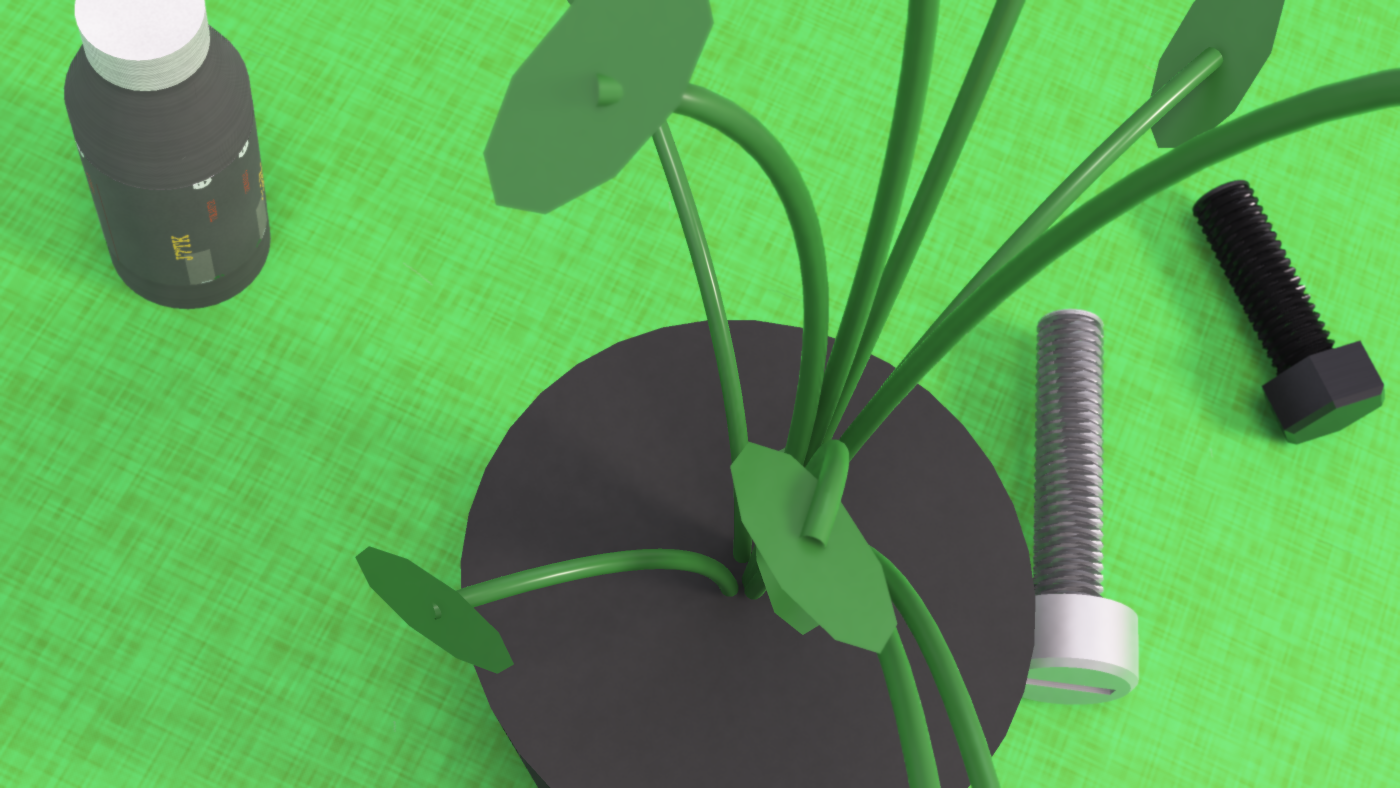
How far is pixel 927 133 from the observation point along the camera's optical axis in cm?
60.3

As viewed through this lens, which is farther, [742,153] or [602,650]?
[742,153]

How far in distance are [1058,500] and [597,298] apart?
0.148 meters

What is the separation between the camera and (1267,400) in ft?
1.871

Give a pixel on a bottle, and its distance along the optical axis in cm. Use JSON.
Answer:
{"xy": [169, 149], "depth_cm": 46.9}

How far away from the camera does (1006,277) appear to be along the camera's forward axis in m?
0.263

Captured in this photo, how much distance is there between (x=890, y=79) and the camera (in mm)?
610

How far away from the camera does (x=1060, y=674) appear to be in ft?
1.649

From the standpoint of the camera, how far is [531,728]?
39.0 cm

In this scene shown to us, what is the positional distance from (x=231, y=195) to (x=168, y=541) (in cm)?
9.6

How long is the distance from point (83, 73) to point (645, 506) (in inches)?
7.11

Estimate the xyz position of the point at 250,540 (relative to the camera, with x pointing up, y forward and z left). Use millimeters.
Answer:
(-40, 516, 123)

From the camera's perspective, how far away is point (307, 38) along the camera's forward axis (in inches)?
23.05

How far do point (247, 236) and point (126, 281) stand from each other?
42 mm

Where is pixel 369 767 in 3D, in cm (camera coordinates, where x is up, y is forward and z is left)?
(-9.8, 49.5, 8.7)

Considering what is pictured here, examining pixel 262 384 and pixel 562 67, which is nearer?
pixel 562 67

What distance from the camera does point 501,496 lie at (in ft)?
1.345

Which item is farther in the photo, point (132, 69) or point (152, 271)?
point (152, 271)
